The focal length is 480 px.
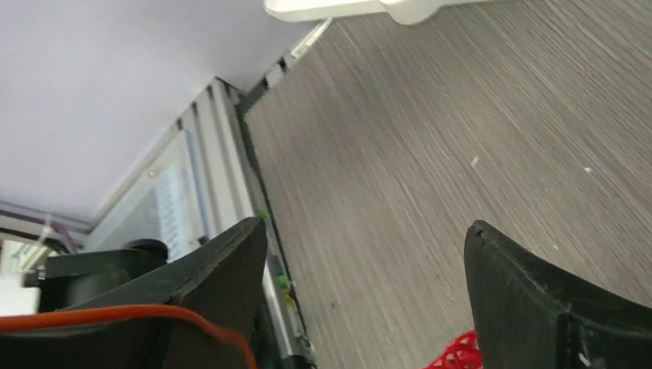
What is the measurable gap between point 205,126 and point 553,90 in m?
0.384

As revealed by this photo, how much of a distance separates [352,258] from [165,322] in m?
0.268

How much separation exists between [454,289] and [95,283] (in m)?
0.210

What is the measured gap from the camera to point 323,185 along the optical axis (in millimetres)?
389

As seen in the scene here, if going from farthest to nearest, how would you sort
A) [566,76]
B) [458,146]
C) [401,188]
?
[401,188], [458,146], [566,76]

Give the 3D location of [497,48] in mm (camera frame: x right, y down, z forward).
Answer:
(116, -92, 312)

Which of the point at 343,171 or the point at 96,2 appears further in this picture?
the point at 96,2

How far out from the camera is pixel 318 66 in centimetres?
44.5

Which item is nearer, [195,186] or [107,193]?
[195,186]

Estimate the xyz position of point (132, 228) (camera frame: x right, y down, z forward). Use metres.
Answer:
(-0.223, 0.051, 0.584)

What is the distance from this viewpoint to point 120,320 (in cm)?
7.5

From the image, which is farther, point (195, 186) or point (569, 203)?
point (195, 186)

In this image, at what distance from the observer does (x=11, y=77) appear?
501mm

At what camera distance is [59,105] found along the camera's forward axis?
53.8 cm

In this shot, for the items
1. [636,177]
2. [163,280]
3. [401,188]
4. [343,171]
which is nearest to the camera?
[163,280]

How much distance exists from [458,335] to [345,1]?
0.295m

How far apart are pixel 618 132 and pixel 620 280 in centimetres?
7.8

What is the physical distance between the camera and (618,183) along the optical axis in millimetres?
234

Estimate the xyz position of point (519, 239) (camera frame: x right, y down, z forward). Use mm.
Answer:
(109, 31, 263)

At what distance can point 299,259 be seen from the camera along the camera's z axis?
380 mm

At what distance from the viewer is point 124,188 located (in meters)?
0.635

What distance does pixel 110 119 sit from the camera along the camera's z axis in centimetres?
57.1

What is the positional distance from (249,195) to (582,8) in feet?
1.022
